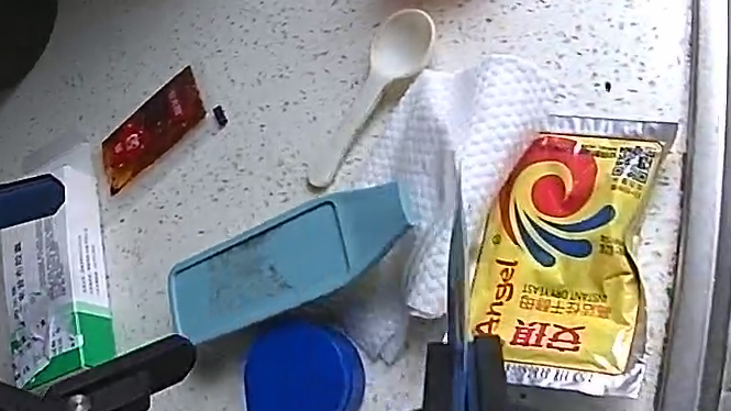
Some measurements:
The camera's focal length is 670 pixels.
Input: Left or right: which way does the yellow foil sachet travel to reach the blue round cap at (303, 370) in this shot?
Output: left
Input: Which direction on screen, down or up, brings the white quilted wipe to the yellow foil sachet?
Output: down
Input: Which 3D move takes the white quilted wipe at (456, 133) to the blue round cap at (303, 370), stated as camera left/right, up/down and forward/back distances? [mm] No need to be exact.
Output: 52 to the left, 81 down and 10 back
Input: Given a maximum jaw aperture of 30 millimeters, is the yellow foil sachet narrow enough to be grasped between the jaws?
Output: nope
